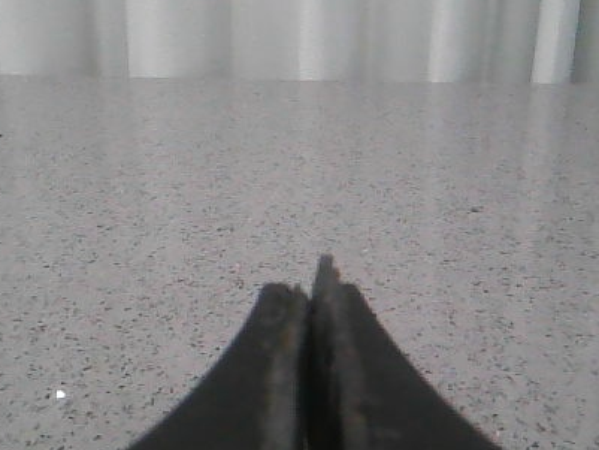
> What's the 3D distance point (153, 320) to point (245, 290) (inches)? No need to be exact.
About 2 in.
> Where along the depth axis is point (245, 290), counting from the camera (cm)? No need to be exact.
About 34 cm from the camera.
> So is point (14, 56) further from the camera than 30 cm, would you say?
Yep.
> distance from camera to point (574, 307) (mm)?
It's roughly 326 mm from the lens.
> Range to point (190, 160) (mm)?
I'd estimate 506 mm.
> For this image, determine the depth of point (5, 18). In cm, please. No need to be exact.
Its depth is about 72 cm.
